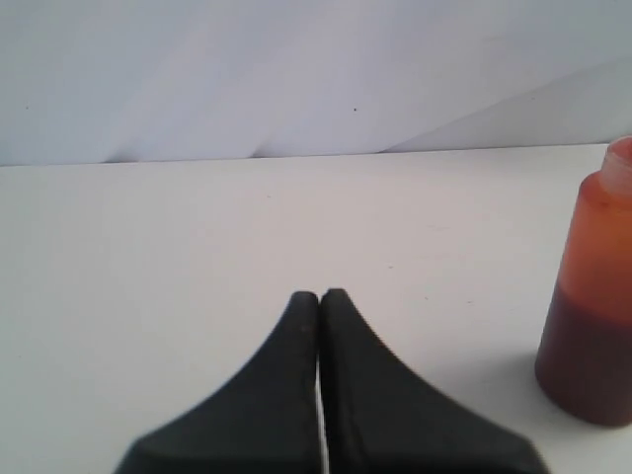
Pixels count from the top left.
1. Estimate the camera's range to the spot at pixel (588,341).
About 26.6 centimetres.
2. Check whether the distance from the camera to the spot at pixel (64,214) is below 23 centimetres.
No.
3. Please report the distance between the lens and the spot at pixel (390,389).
About 7.6 centimetres.
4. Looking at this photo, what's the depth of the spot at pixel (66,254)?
About 49.8 centimetres.
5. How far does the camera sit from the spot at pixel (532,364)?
About 33.9 centimetres.
